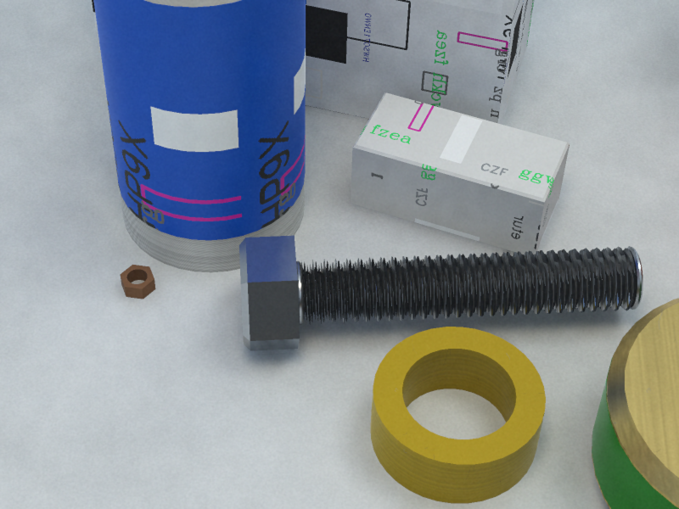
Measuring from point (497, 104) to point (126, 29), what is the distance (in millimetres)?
146

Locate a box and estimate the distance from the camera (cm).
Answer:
[457, 173], 43.4 cm

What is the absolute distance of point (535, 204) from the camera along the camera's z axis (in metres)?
0.429

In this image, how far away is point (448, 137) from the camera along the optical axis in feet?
1.463

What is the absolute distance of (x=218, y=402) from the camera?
40.4 centimetres

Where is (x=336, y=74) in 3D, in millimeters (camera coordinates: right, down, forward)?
(-1, -63, 480)

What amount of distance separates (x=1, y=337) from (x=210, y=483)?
85 mm

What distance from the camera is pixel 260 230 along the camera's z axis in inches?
17.03

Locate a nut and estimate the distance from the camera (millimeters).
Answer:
(137, 275), 435 millimeters

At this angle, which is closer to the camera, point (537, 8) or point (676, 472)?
point (676, 472)

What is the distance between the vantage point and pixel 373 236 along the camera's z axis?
1.483 ft

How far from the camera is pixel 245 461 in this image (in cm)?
39.0

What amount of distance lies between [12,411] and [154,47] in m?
0.115

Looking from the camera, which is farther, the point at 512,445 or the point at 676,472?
the point at 512,445

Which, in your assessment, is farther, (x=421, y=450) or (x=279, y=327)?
(x=279, y=327)

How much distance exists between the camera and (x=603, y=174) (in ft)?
1.557

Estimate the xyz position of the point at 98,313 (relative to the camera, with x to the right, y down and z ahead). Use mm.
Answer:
(-75, 18, 427)

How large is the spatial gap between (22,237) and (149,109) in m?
0.082

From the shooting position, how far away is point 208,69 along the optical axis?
1.243 feet
